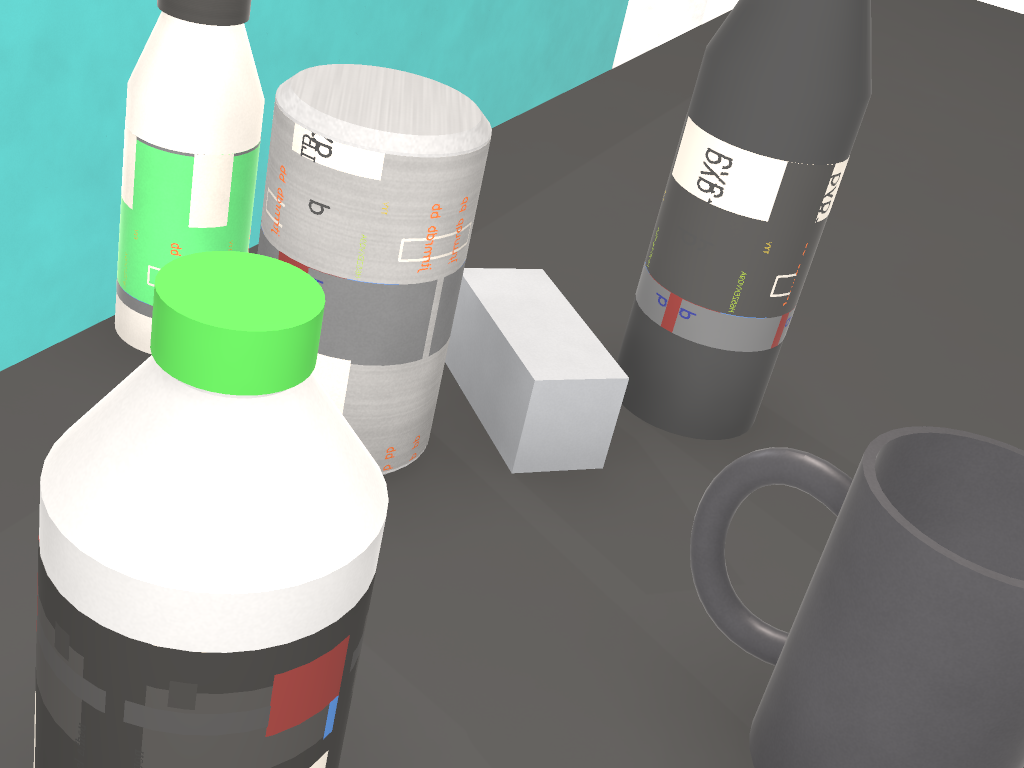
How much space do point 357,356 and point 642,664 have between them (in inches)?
4.99

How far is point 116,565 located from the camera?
0.222 m

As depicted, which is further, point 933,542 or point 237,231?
point 237,231

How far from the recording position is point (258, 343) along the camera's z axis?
21.9 centimetres

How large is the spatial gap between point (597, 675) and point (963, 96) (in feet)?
2.712

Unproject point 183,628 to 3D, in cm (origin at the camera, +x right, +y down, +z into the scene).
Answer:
(-5.8, 4.3, 22.6)

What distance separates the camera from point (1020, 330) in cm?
65.0

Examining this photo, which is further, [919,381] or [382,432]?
[919,381]

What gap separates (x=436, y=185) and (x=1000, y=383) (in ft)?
1.104

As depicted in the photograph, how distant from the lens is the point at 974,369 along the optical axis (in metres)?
0.599

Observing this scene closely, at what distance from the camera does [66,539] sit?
227 mm

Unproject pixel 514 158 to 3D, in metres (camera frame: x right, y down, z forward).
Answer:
(0.001, -0.126, 0.713)

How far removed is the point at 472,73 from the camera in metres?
1.283

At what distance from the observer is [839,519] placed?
32.1 centimetres

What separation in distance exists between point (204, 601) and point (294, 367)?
4.4 cm

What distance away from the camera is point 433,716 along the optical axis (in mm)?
341

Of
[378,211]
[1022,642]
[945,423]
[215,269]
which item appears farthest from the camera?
[945,423]
